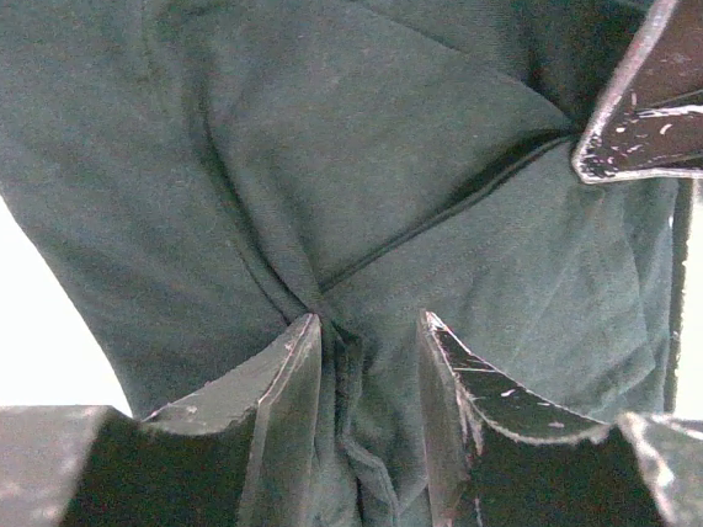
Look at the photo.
distance from the black cloth at (371, 153) to point (313, 48) in cm? Tell me briefly. It may not be in the frame, in which case answer can't see it.
=> Roughly 3.8 centimetres in a straight line.
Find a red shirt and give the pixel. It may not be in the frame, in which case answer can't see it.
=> can't see it
